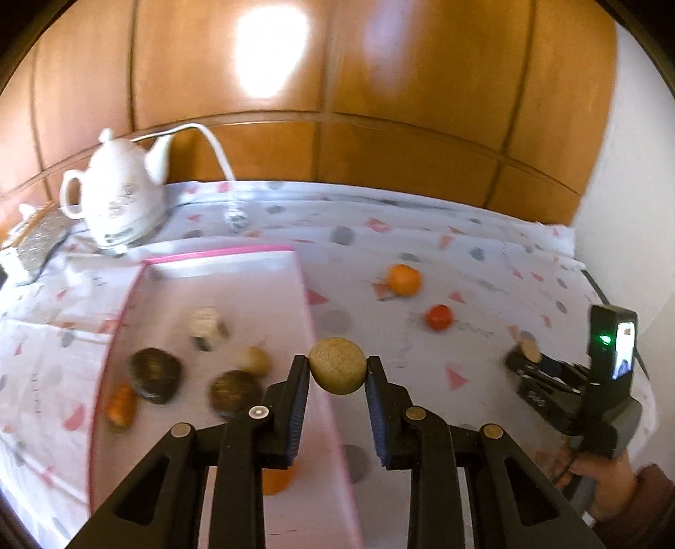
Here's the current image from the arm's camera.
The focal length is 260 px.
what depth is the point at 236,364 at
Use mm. roughly 202 millimeters
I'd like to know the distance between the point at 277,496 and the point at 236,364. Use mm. roughly 113 millimeters
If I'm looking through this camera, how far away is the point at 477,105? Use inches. roughly 13.3 inches
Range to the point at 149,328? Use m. roughly 0.211 meters
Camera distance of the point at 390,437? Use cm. roughly 6.8 centimeters
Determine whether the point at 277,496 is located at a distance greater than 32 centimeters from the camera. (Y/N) N
